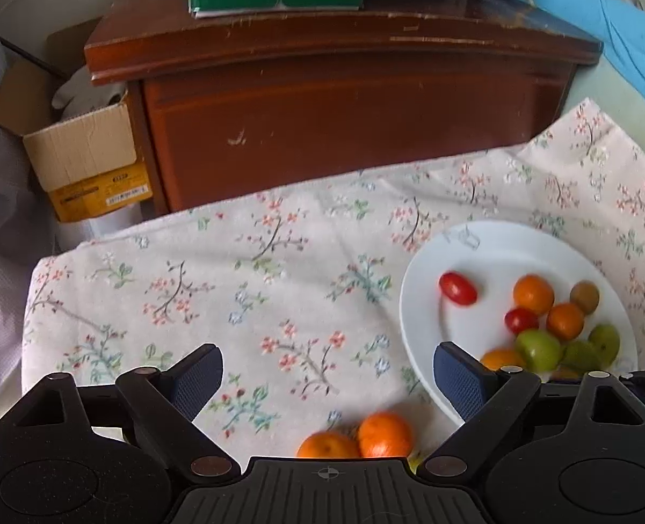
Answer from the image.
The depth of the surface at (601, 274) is 29.4 cm.
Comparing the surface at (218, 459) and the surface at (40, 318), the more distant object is the surface at (40, 318).
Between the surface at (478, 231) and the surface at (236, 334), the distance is 21.2 cm.
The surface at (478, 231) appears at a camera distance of 32.0 cm.
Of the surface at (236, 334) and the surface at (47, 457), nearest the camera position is the surface at (47, 457).
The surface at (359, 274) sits 30.2 cm from the camera.
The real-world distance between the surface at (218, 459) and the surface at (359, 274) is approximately 24.5 cm.
